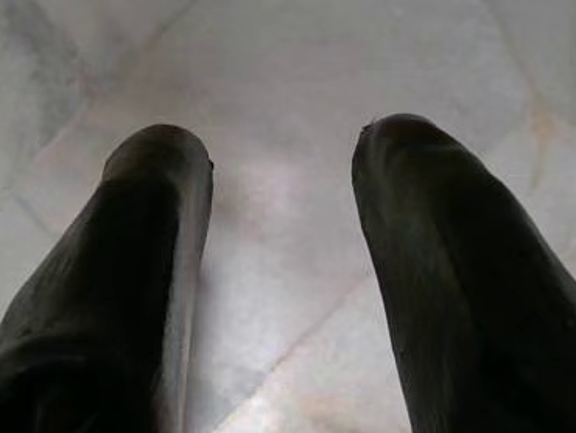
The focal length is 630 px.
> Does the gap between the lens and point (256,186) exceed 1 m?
no
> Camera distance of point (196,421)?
0.667 m
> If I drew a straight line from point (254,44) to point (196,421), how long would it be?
0.403 m
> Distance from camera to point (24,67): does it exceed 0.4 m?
yes
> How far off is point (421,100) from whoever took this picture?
0.675 m
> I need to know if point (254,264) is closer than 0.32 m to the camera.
no
